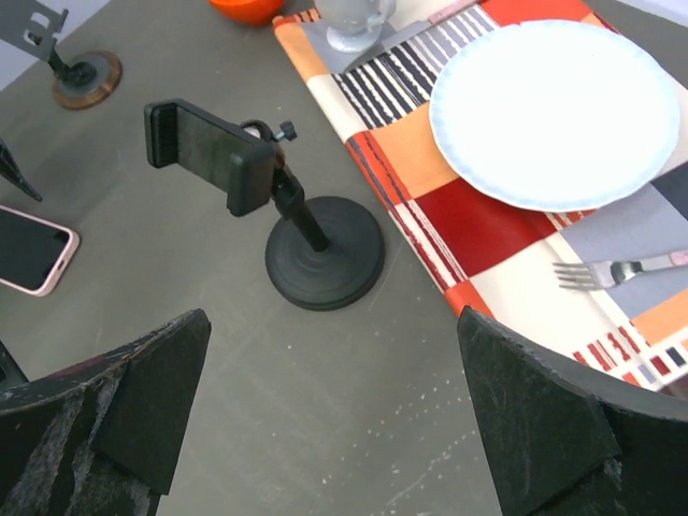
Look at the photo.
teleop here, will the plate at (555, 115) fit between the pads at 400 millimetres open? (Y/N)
Y
